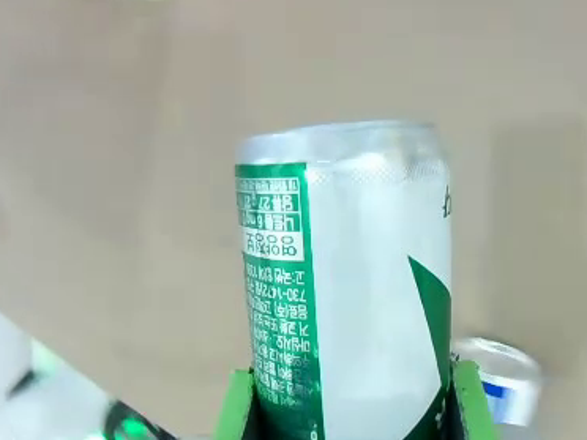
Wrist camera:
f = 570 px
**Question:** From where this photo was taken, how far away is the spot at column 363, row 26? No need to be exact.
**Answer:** roughly 34cm

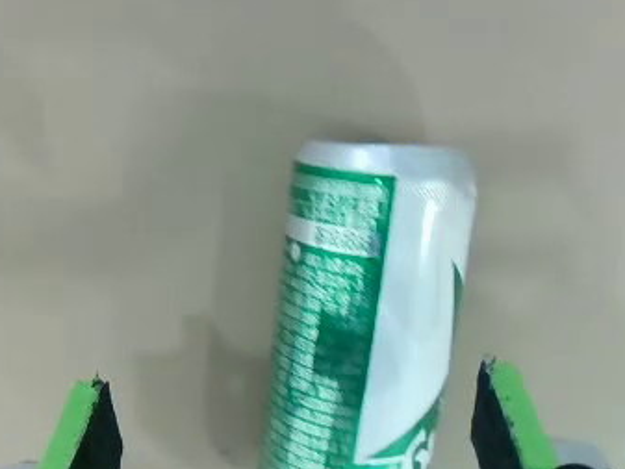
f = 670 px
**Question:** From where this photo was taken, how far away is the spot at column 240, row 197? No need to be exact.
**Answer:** roughly 22cm

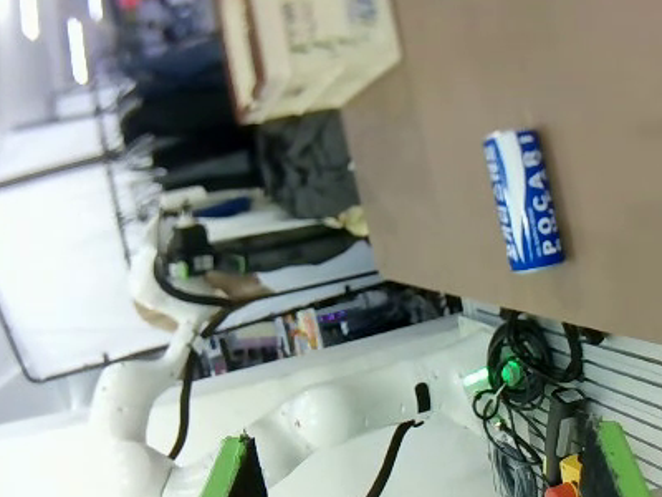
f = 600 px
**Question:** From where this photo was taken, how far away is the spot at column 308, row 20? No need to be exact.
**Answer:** roughly 77cm

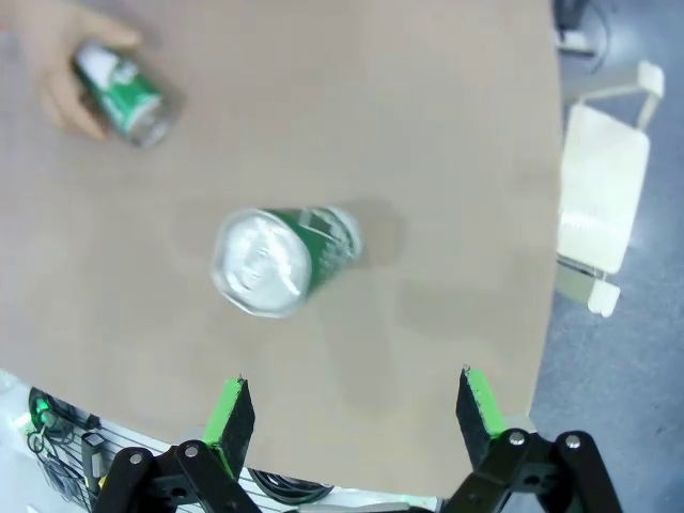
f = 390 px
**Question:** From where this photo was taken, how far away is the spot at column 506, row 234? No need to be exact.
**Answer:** roughly 29cm

